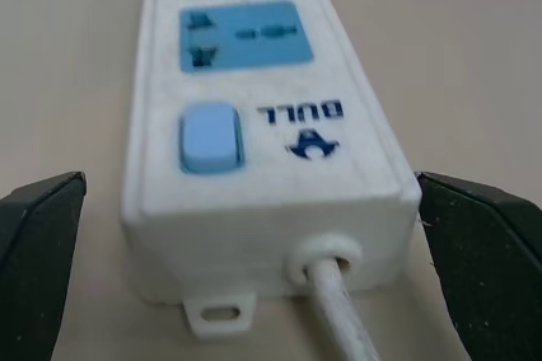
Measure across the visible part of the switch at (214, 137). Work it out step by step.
Actual size ~ 1.2 cm
Endpoints: (180, 141), (239, 135)
Size in pixels = sqrt((239 - 180)**2 + (141 - 135)**2) = 59 px
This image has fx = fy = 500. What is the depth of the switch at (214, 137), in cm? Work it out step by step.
Distance from the camera = focal length * actual size / size in pixels = 500 * 1.2 / 59 = 10.2 cm
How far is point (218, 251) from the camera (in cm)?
9.5
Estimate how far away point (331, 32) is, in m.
0.126
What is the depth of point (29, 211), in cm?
7.8
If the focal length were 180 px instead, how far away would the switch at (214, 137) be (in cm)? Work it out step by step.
Distance from the camera = focal length * actual size / size in pixels = 180 * 1.2 / 59 = 3.7 cm
